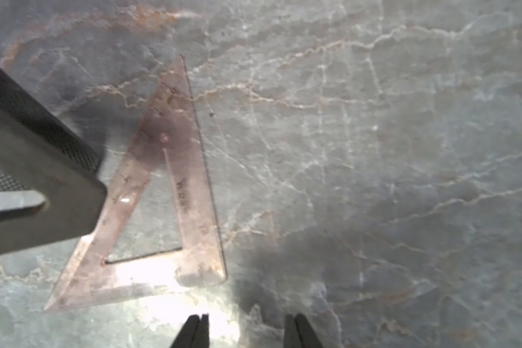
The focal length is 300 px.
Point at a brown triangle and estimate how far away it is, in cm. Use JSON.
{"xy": [184, 190], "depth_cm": 12.3}
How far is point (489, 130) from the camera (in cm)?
9.8
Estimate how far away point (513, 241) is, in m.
0.10
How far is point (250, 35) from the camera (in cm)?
11.9
